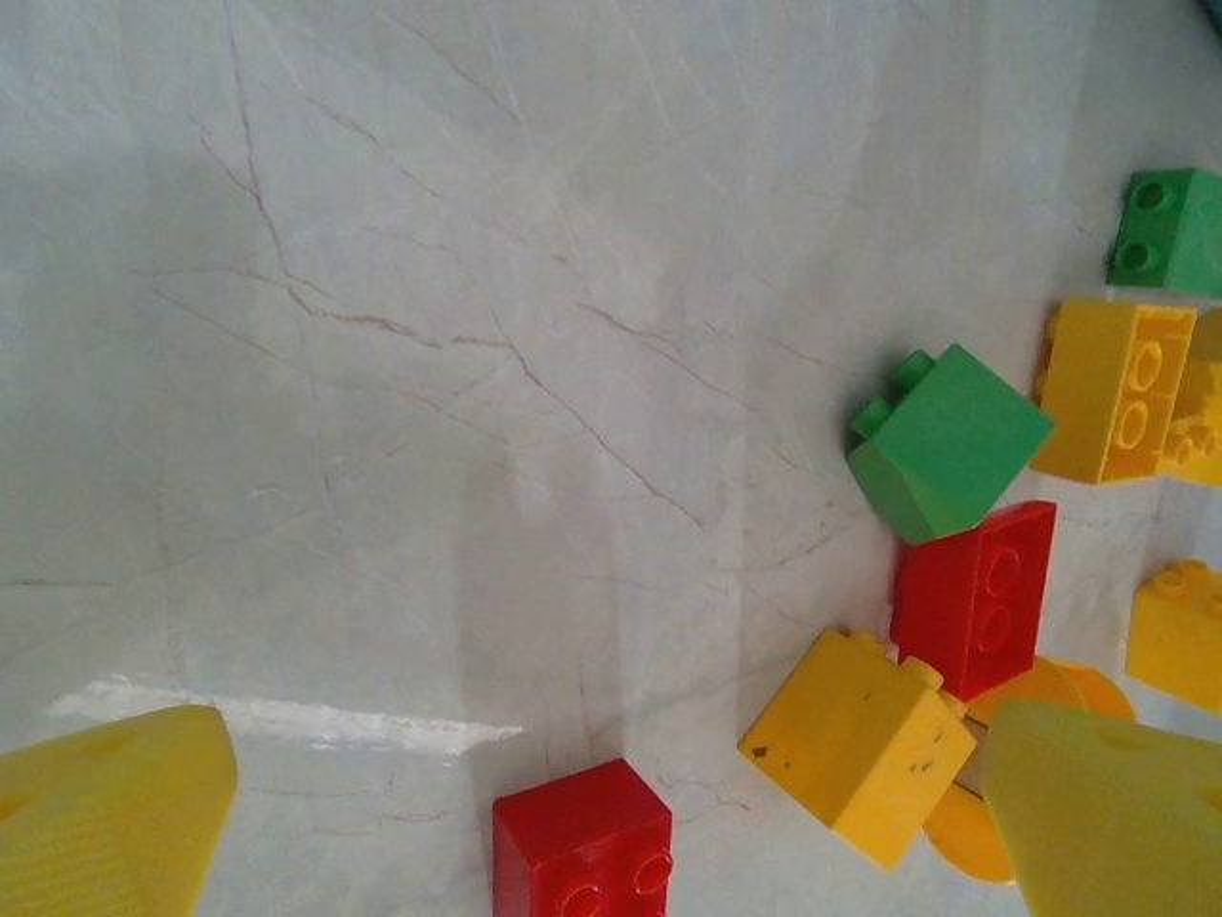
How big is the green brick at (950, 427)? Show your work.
Physical size ≈ 4.1 cm
Edge pixels: (882, 515), (993, 374)
Apparent size = √((993 - 882)² + (515 - 374)²) = 179 px
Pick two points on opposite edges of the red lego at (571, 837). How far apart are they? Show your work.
Physical size ≈ 3.5 cm
Edge pixels: (495, 837), (669, 837)
Apparent size = 669 - 495 = 174 px
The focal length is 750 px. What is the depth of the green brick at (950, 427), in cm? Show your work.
Distance = focal length · physical size / apparent size = 750 · 4.1 / 179 = 17.2 cm
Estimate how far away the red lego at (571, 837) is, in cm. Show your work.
Distance = focal length · physical size / apparent size = 750 · 3.5 / 174 = 15.1 cm
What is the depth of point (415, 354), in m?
0.122
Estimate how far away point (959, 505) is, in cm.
16.2
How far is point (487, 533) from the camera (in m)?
0.137
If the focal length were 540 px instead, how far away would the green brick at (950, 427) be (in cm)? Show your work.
Distance = focal length · physical size / apparent size = 540 · 4.1 / 179 = 12.4 cm
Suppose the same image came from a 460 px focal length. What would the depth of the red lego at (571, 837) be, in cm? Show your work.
Distance = focal length · physical size / apparent size = 460 · 3.5 / 174 = 9.3 cm
